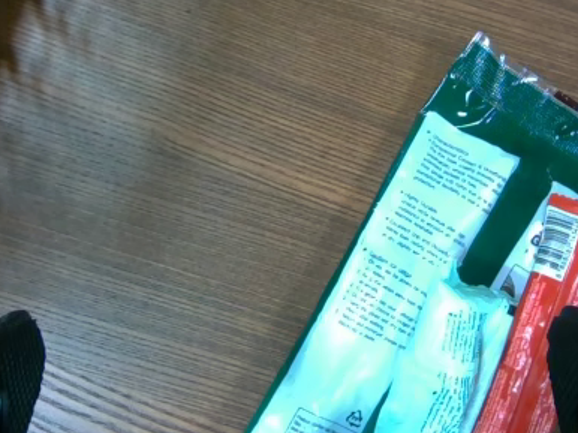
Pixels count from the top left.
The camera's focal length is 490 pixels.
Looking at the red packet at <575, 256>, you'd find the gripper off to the left in this shot.
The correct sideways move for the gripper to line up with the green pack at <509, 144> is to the right.
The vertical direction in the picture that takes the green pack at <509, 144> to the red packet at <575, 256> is down.
